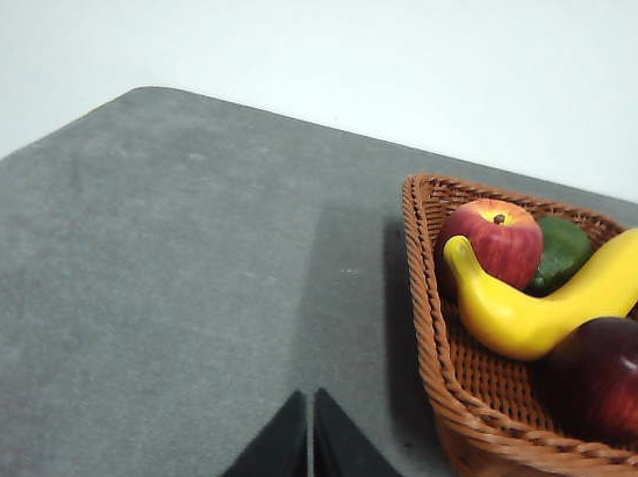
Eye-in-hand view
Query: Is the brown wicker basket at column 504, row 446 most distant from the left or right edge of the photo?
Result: Left
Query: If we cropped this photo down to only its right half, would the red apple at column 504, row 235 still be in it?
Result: Yes
